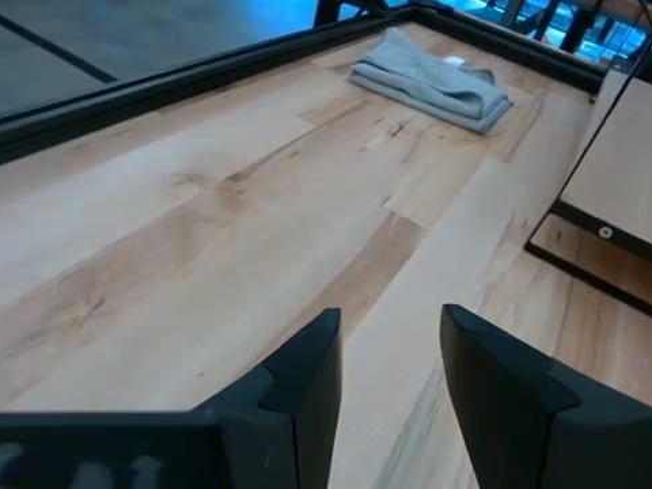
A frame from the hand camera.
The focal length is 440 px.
Compared with the jaws, the grey cloth @ column 451, row 93 is off to the right.
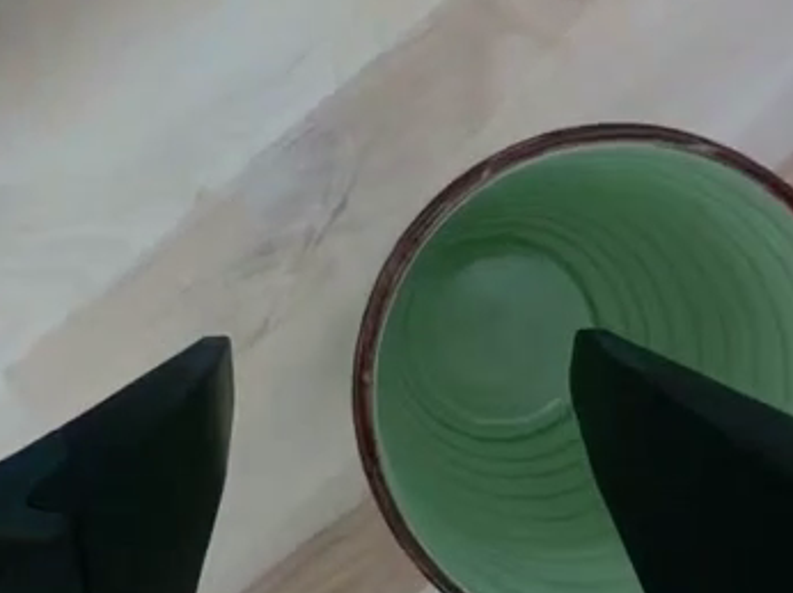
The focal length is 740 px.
Compared with the jaws, the green mug @ column 748, row 310 is off to the right.
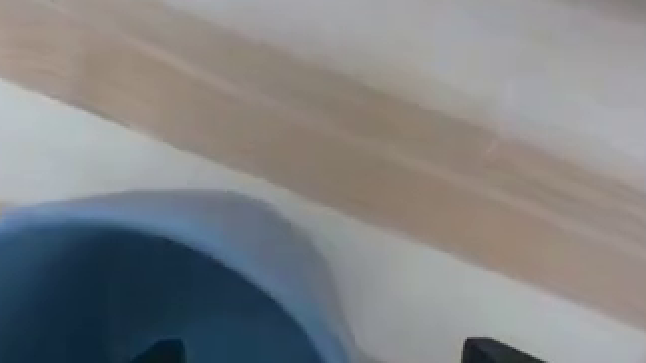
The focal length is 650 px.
Compared with the jaws, the blue-grey mug @ column 95, row 275 is off to the left.
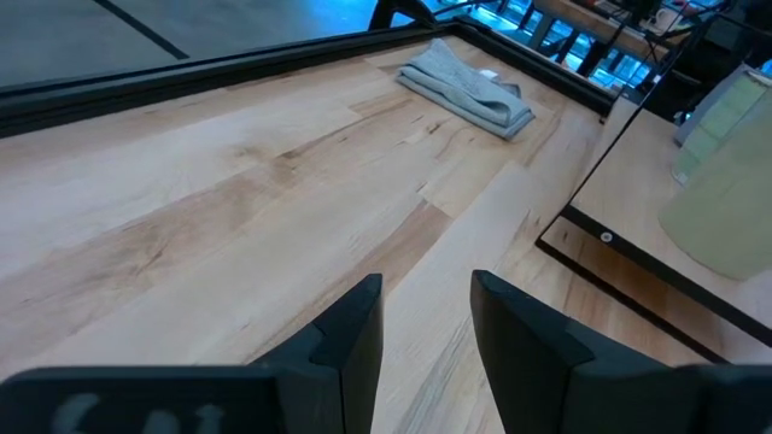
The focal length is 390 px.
Compared with the jaws, the grey cloth @ column 436, row 74 is off to the right.
